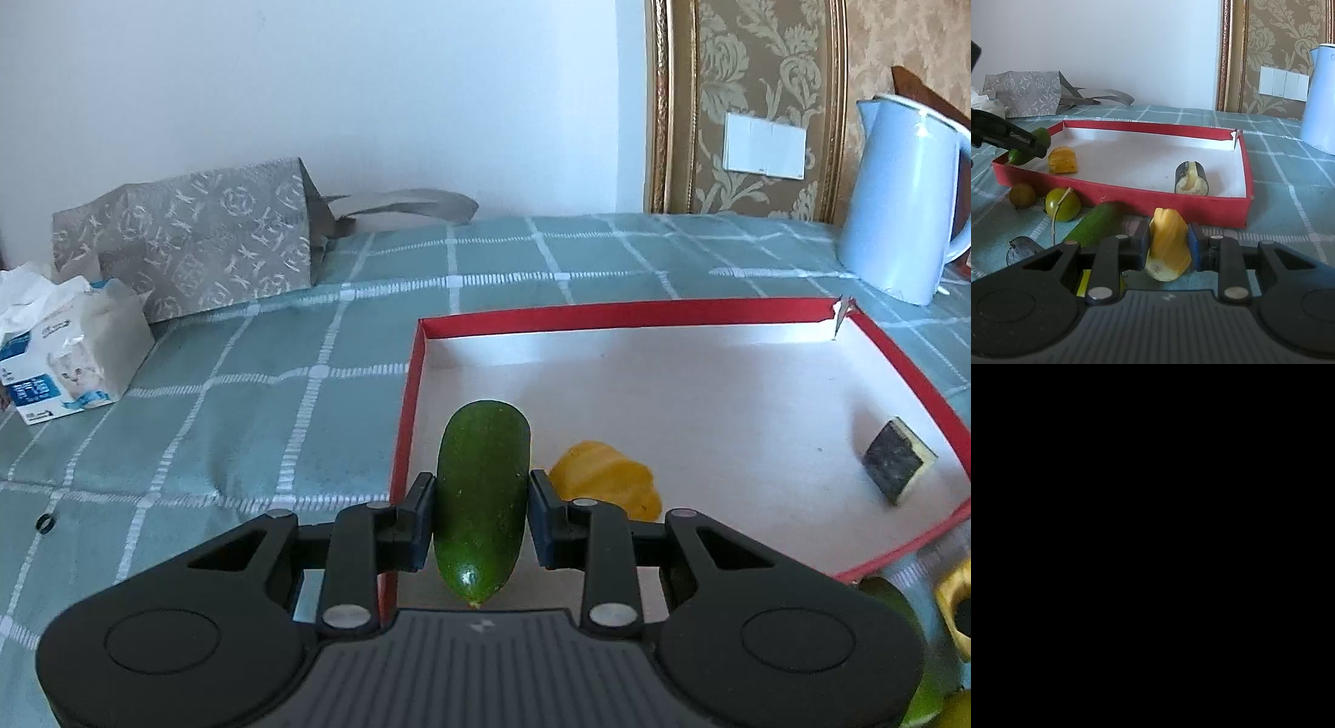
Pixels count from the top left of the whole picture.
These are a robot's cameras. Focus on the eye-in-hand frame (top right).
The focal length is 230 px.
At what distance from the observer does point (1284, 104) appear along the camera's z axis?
0.626 meters

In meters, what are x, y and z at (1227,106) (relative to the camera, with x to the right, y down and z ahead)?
(0.226, -0.232, 0.659)

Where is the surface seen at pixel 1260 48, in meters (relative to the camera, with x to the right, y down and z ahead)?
(0.318, -0.399, 0.558)

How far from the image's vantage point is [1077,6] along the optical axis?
649 millimetres

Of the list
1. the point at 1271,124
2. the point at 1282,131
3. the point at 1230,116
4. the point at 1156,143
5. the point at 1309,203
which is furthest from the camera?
the point at 1230,116

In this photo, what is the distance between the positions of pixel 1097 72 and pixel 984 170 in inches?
23.87

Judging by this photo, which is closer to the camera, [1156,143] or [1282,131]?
[1156,143]

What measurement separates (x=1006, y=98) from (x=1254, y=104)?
74.1 cm

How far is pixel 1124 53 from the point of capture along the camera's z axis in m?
0.723

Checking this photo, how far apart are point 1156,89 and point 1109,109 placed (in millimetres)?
246

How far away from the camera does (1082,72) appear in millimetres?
777

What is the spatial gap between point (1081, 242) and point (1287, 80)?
0.727 metres

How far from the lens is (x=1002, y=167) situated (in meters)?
0.250

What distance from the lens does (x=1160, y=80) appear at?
75.1 cm

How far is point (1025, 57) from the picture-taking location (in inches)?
30.42

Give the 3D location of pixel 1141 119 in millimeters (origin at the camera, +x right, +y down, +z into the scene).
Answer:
(-28, -141, 515)

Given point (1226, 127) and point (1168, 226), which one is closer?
point (1168, 226)

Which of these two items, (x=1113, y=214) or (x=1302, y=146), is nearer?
(x=1113, y=214)

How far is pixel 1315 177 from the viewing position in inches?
11.48

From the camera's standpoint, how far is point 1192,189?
22.6 centimetres

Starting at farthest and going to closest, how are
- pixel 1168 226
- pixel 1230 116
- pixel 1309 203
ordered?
1. pixel 1230 116
2. pixel 1309 203
3. pixel 1168 226

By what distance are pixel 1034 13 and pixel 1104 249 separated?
40.76 inches

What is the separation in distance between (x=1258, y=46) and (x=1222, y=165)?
499 mm
